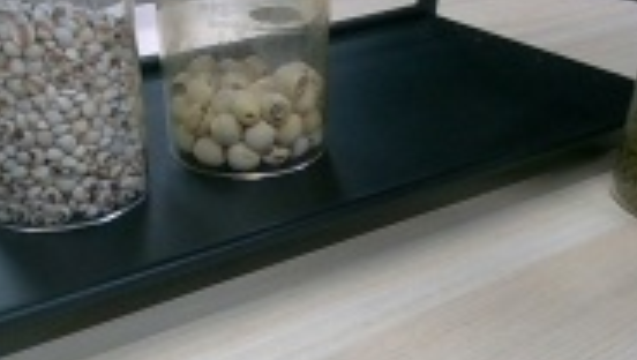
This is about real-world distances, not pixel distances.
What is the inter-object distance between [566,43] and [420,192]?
0.999 ft

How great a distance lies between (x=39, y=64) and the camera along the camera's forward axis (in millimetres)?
231

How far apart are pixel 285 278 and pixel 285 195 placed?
0.04 metres

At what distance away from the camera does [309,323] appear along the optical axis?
0.23 metres

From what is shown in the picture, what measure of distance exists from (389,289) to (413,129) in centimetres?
12.1

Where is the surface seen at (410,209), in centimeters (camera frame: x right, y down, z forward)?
(3.5, 1.2, 29.6)

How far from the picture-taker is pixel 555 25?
579 millimetres

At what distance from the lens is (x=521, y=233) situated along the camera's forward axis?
287 millimetres

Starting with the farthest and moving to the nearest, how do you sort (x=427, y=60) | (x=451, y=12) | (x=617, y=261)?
(x=451, y=12), (x=427, y=60), (x=617, y=261)

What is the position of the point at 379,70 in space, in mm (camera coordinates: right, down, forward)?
(33, -60, 431)

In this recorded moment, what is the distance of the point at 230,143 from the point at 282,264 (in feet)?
0.20

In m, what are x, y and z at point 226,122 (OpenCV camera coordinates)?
(-0.036, -0.022, 0.294)

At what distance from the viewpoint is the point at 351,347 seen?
0.22 m

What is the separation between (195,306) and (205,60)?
0.10 m

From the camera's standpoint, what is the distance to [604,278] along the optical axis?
0.26m

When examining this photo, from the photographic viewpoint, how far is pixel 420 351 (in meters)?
0.22

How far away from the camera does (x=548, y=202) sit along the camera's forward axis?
1.025 feet

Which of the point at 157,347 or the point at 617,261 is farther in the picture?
the point at 617,261

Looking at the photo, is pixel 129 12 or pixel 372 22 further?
pixel 372 22

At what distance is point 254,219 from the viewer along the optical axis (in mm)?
271

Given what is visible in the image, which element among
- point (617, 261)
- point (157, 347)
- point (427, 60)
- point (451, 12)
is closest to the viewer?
point (157, 347)

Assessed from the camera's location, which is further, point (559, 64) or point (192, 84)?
point (559, 64)

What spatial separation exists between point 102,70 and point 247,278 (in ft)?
0.27
